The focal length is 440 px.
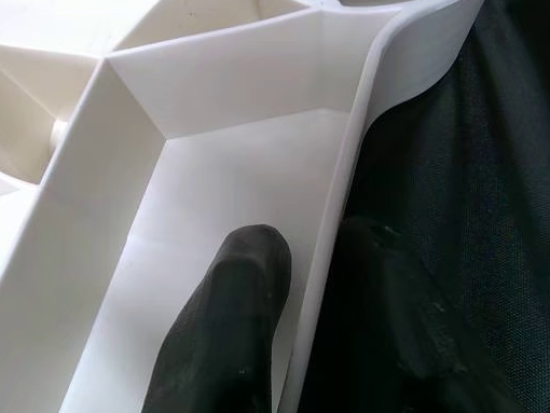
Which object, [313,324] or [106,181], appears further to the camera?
[106,181]

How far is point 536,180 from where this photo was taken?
0.405ft

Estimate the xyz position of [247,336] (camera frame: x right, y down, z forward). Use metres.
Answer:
(-0.004, 0.018, 0.062)

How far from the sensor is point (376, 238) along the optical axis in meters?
0.078

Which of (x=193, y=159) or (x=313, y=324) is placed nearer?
(x=313, y=324)

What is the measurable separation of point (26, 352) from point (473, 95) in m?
0.144

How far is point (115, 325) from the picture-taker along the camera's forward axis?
114mm

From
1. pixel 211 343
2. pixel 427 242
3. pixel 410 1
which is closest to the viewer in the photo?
pixel 211 343

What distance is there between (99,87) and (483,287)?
0.108 meters

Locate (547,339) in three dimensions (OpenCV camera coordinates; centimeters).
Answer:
(6.1, 3.0, 9.9)

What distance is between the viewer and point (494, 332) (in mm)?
102

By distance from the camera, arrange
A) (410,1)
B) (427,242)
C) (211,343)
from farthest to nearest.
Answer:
(427,242)
(410,1)
(211,343)

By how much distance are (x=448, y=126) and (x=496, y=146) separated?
0.049 feet

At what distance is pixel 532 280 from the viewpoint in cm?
10.8

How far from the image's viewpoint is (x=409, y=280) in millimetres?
68

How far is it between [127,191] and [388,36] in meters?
0.079

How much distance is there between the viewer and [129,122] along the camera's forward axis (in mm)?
121

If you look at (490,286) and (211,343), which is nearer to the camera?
(211,343)

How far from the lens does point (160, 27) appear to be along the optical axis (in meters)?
0.123

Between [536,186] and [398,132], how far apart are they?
41 millimetres

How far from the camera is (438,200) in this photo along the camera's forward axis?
0.125 meters

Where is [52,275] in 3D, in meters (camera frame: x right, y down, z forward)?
(-0.052, 0.016, 0.101)

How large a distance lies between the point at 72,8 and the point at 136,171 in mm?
88
